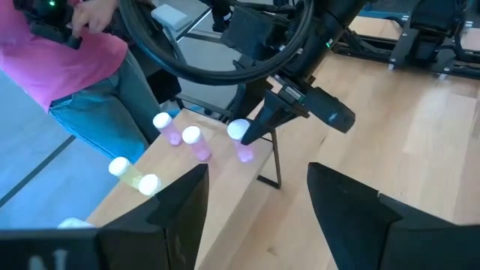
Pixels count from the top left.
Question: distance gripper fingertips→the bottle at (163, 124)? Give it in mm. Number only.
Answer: 292

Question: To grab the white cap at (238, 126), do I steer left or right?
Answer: left

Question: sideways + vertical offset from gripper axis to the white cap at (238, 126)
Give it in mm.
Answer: left: 11, down: 38

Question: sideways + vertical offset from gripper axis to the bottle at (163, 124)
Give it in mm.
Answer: left: 125, down: 63

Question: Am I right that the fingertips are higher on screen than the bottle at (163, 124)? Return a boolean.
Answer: False

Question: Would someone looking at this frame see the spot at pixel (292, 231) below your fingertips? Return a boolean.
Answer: True

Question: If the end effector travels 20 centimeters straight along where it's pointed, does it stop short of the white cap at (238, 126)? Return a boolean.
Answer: False

